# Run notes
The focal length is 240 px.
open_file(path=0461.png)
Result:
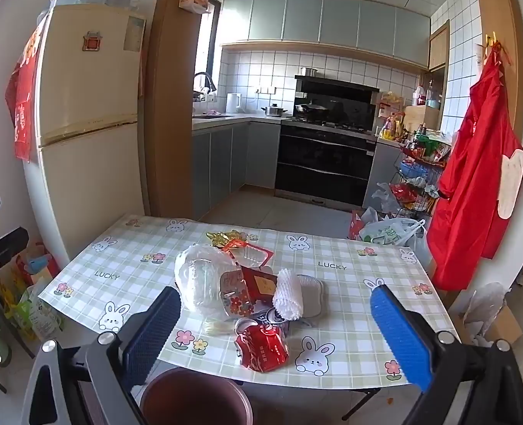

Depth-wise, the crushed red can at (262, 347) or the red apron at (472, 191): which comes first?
the crushed red can
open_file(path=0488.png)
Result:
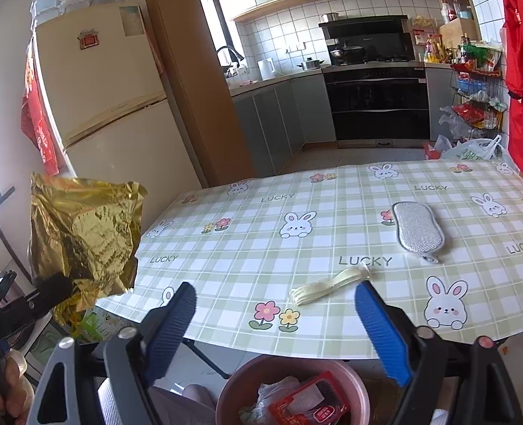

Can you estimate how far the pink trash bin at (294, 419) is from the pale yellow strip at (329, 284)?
0.298 m
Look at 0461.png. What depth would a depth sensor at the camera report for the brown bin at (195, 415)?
0.502 m
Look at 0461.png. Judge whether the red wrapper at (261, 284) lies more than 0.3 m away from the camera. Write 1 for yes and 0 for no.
1
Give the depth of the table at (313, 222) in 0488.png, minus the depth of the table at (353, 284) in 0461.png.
-0.134 m
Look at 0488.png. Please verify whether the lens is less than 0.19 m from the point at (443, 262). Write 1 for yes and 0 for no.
0
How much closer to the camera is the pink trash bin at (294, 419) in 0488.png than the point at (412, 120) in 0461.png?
1.451 m
